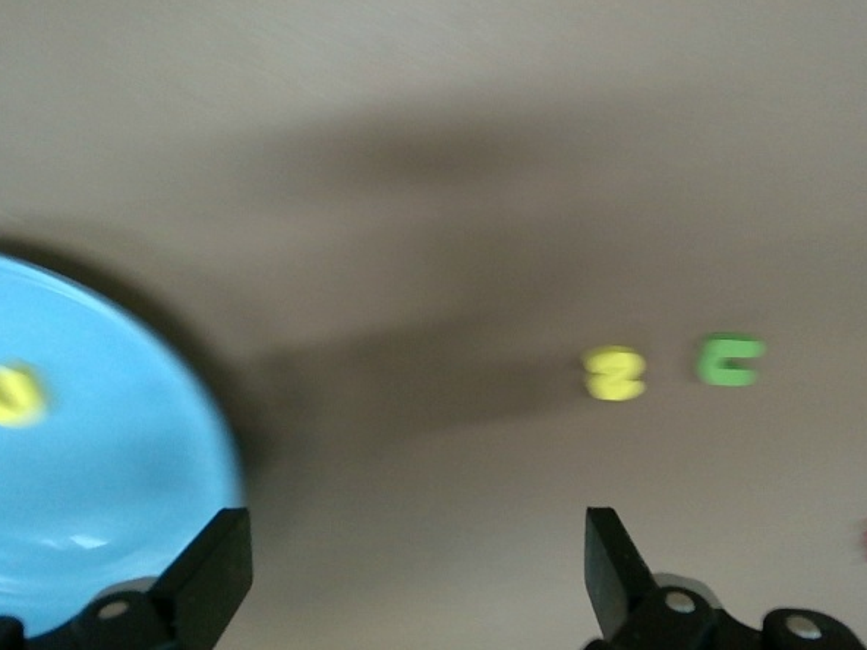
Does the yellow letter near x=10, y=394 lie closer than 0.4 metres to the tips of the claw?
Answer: Yes.
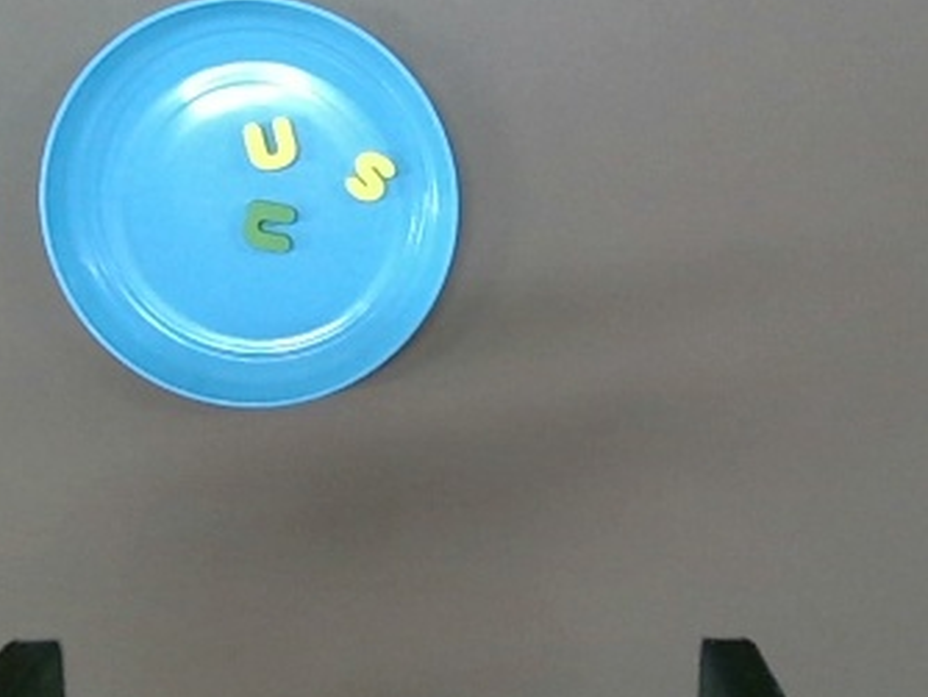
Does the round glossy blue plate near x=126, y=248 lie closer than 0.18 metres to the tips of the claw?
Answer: No.
